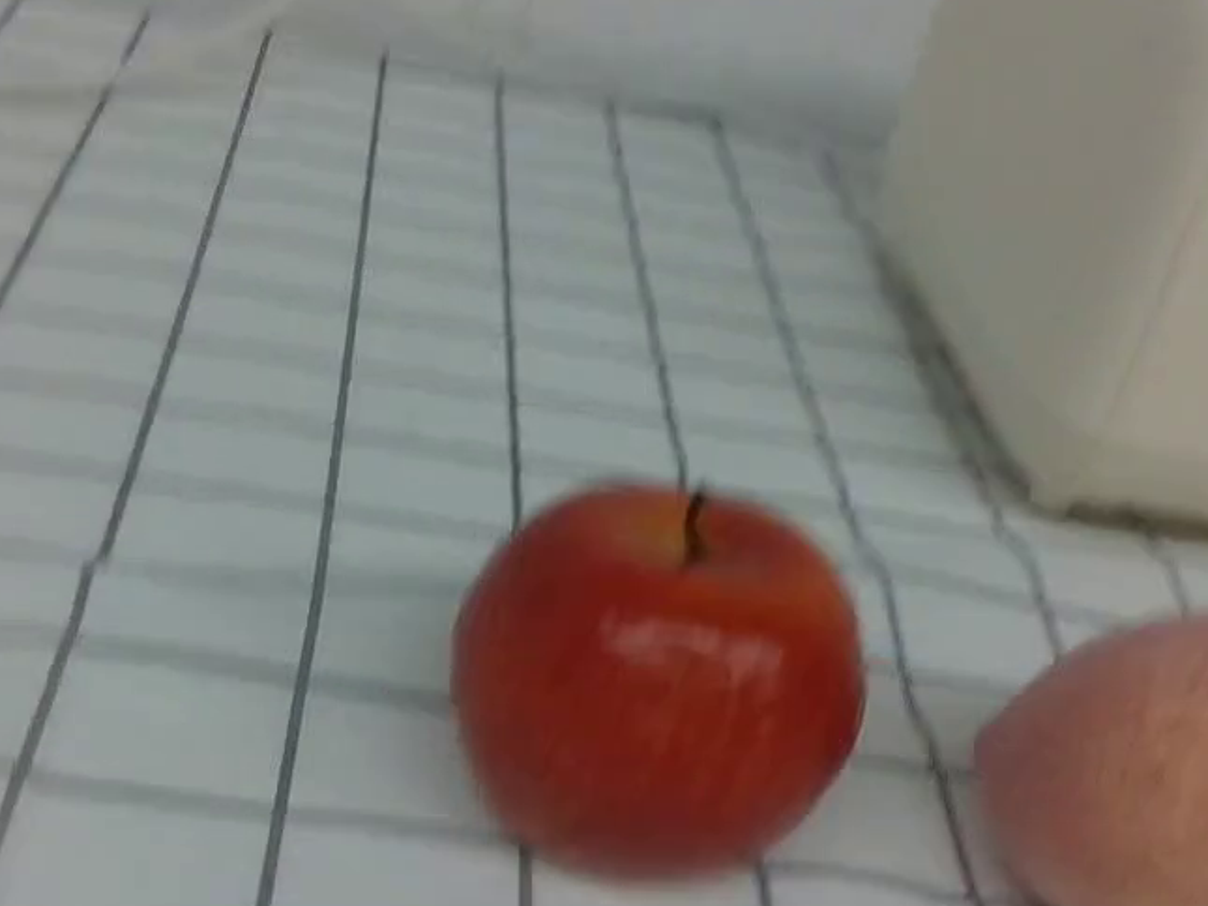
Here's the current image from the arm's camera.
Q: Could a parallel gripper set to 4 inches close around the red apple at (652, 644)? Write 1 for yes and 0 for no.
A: 1
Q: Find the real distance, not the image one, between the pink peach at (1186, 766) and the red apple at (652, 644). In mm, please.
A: 101 millimetres
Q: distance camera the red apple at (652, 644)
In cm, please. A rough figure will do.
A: 28 centimetres
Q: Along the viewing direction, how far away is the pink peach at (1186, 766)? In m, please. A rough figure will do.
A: 0.30 metres
